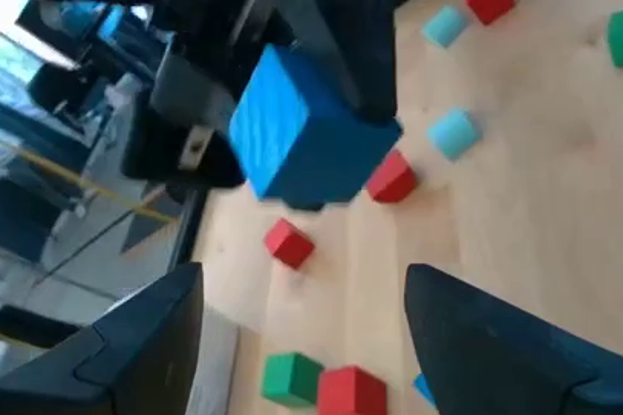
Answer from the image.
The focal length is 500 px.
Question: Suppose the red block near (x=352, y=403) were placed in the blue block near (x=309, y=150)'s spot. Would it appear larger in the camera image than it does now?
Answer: yes

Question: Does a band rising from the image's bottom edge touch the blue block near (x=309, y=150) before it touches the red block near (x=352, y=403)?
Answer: no

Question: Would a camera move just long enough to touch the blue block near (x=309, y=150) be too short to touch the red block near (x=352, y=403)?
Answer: yes

